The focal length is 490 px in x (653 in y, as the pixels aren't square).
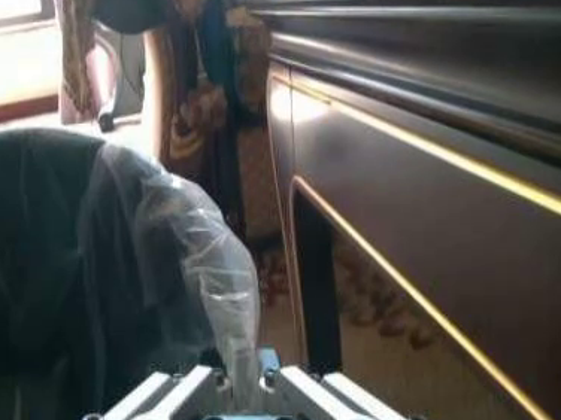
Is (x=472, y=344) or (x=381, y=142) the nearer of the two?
(x=472, y=344)

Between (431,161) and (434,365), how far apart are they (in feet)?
1.883

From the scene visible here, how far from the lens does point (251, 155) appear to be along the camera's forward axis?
113.7 cm

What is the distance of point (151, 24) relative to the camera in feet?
3.322

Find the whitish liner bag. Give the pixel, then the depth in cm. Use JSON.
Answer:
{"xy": [206, 270], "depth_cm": 20.8}

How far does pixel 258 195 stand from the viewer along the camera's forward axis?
1167mm

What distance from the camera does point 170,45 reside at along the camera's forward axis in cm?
102.7

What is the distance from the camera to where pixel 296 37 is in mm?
545

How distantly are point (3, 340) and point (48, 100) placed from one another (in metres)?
3.453

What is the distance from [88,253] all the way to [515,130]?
8.86 inches

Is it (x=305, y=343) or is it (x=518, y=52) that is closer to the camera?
(x=518, y=52)

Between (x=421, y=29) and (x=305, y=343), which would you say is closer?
(x=421, y=29)

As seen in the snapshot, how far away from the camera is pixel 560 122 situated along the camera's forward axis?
24.7cm

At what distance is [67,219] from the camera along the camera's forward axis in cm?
22.6

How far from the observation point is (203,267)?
20.9 cm

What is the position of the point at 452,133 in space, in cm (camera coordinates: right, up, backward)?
(10.7, 3.7, -32.5)

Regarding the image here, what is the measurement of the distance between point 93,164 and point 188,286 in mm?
66

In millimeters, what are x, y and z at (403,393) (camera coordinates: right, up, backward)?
(191, -219, -804)
